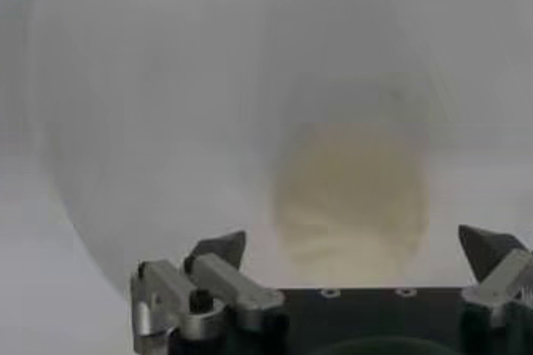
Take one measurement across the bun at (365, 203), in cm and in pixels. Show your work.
Physical span ~ 8.3 cm
Endpoints: (274, 203), (427, 203)
Apparent span = 427 - 274 = 153 px
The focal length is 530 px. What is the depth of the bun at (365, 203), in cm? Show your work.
Distance = focal length * physical span / apparent span = 530 * 8.3 / 153 = 28.8 cm
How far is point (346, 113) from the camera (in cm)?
27.1
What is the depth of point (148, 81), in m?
0.243
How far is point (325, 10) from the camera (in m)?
0.262
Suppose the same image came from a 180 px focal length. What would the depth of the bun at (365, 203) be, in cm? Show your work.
Distance = focal length * physical span / apparent span = 180 * 8.3 / 153 = 9.8 cm
